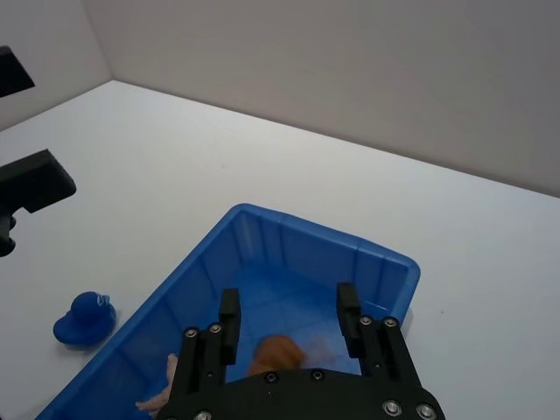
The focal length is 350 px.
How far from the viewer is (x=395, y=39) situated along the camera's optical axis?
40.7 centimetres

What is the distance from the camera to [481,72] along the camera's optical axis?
376mm

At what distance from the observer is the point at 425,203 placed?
0.412m

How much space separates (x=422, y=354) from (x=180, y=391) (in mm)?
238

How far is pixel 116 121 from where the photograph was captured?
640 mm

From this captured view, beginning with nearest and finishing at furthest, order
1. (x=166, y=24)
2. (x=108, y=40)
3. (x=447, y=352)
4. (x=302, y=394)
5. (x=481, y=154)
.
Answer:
(x=302, y=394)
(x=447, y=352)
(x=481, y=154)
(x=166, y=24)
(x=108, y=40)

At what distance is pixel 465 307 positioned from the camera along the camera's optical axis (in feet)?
1.033

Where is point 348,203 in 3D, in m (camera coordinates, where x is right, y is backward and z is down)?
(0.087, -0.427, -0.009)

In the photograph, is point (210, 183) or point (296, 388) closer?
point (296, 388)

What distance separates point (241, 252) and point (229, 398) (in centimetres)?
25.5

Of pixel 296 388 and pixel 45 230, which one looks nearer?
pixel 296 388

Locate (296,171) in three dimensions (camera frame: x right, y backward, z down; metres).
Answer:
(0.025, -0.482, -0.055)

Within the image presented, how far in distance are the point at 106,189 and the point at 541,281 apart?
53.7cm

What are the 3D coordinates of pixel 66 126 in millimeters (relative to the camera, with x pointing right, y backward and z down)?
(-397, -642, -158)

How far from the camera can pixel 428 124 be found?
44.7 centimetres

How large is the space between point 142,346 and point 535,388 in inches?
11.95

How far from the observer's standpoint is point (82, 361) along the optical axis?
0.313 metres

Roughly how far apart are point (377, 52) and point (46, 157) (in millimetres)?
410

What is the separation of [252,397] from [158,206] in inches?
15.44

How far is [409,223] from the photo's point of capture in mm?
393

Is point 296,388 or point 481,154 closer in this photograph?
point 296,388

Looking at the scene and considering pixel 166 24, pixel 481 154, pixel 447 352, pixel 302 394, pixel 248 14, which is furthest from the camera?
pixel 166 24

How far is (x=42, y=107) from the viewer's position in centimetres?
70.4
